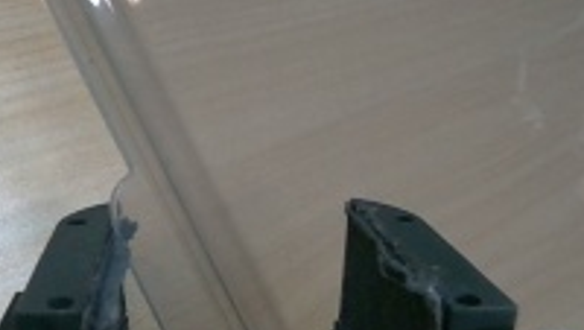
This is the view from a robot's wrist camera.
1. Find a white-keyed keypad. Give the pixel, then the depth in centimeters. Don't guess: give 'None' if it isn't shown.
None
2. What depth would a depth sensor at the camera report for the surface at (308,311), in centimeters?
12.1 cm
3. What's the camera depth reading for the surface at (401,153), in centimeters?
17.4 cm
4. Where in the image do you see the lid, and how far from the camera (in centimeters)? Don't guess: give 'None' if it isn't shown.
(381,45), 19.2 cm
